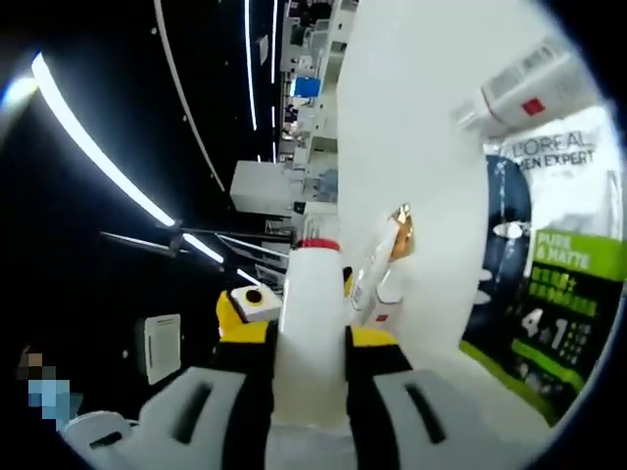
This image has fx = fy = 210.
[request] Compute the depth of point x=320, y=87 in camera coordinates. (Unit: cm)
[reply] 212.2 cm
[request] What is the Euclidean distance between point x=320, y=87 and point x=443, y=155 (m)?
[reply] 2.638 m
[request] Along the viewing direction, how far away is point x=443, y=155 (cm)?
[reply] 15.9 cm
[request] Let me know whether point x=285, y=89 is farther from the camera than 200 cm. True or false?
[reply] true
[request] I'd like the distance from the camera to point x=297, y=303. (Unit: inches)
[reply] 4.1 in
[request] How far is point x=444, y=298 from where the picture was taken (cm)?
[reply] 14.6 cm
